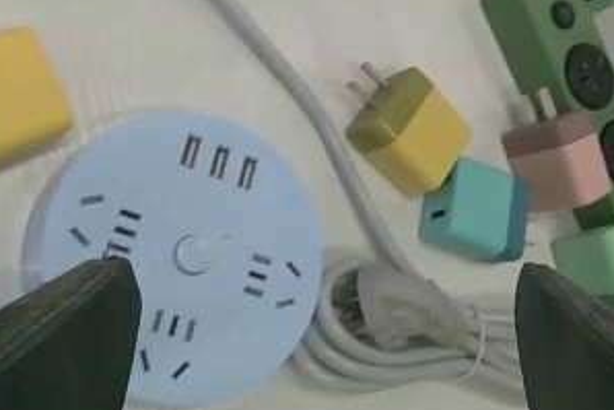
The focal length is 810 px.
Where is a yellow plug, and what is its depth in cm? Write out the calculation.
Position in the image: (408, 130)
Edge pixels: (369, 90), (450, 170)
Span in pixels = √((450 - 369)² + (170 - 90)²) = 114 px
Real span ≈ 5.2 cm
Distance = focal length · real span / span in pixels = 810 · 5.2 / 114 = 36.9 cm
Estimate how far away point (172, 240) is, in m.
0.29
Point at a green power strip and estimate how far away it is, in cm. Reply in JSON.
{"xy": [540, 11], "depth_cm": 41.4}
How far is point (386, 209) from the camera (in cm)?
37.5
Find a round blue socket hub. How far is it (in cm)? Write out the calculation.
Position in the image: (184, 196)
Edge pixels: (85, 146), (284, 361)
Span in pixels = √((284 - 85)² + (361 - 146)²) = 293 px
Real span ≈ 10.7 cm
Distance = focal length · real span / span in pixels = 810 · 10.7 / 293 = 29.6 cm
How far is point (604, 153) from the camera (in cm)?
41.8
